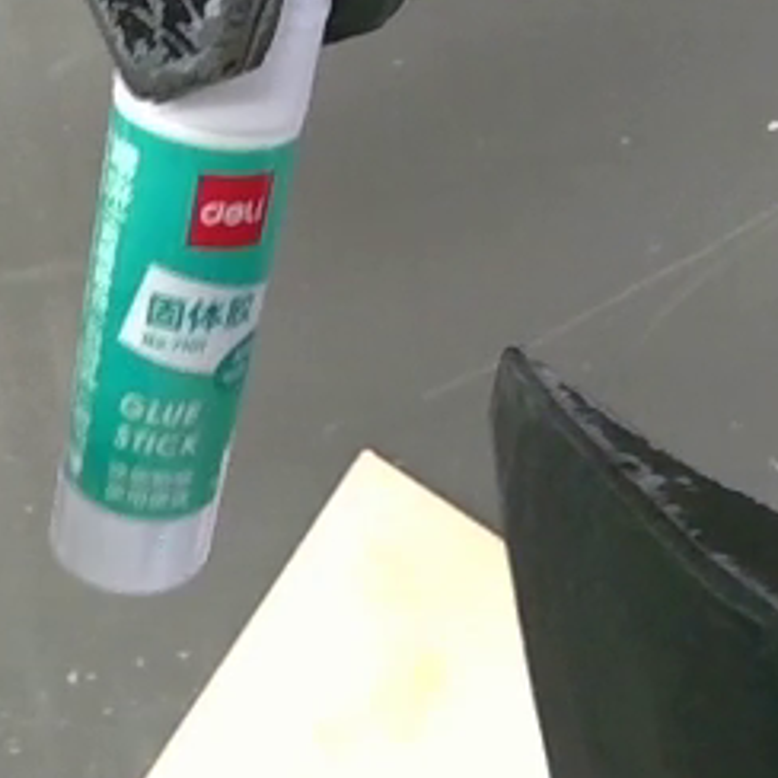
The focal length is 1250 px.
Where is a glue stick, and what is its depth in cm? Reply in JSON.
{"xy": [192, 192], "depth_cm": 12.0}
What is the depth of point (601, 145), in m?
0.420
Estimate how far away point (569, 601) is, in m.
0.116
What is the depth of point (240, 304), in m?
0.128
